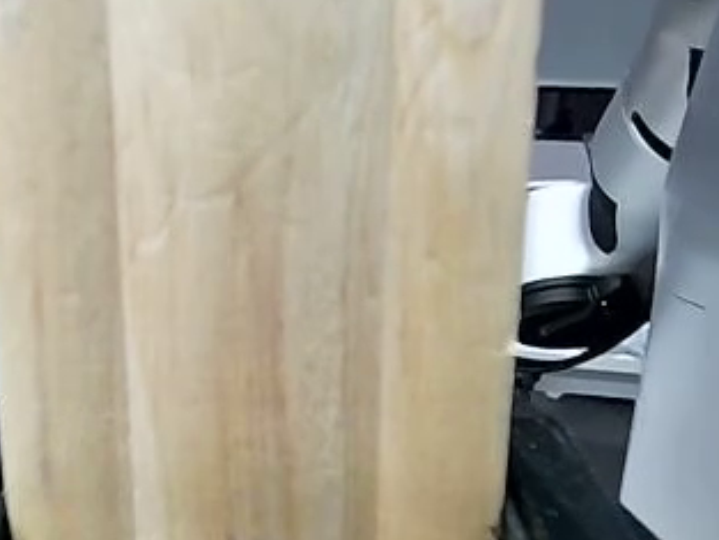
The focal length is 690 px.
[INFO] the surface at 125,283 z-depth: 59 mm
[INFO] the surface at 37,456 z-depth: 59 mm
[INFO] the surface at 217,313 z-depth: 59 mm
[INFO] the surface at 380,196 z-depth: 61 mm
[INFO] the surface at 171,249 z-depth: 59 mm
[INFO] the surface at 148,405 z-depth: 59 mm
